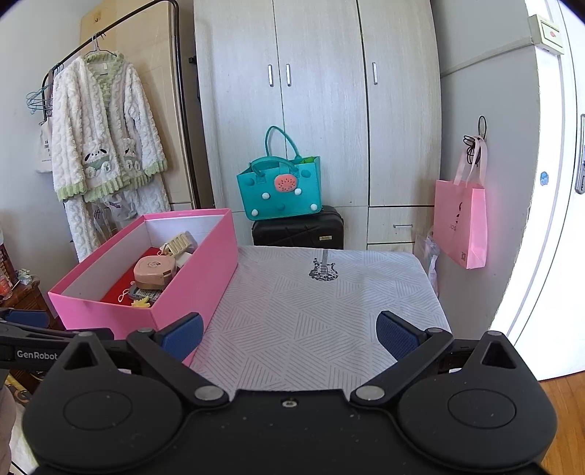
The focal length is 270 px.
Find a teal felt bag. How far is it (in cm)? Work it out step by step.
Location: (277, 187)
Endpoints: (236, 176), (319, 166)
Apparent span = √((319 - 236)² + (176 - 166)²) = 84 px
Actual span ≈ 31.9 cm
Distance = focal length × actual span / apparent span = 270 × 31.9 / 84 = 102.5 cm
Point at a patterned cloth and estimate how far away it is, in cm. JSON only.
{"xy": [285, 329], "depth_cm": 37.5}
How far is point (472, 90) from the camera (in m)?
0.70
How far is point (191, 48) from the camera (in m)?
1.14
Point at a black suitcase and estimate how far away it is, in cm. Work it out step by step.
Location: (320, 230)
Endpoints: (253, 223), (343, 228)
Apparent span = √((343 - 253)² + (228 - 223)²) = 90 px
Actual span ≈ 36.4 cm
Distance = focal length × actual span / apparent span = 270 × 36.4 / 90 = 109.2 cm
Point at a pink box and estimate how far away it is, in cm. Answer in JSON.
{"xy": [197, 287], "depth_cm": 35.8}
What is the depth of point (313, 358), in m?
0.32
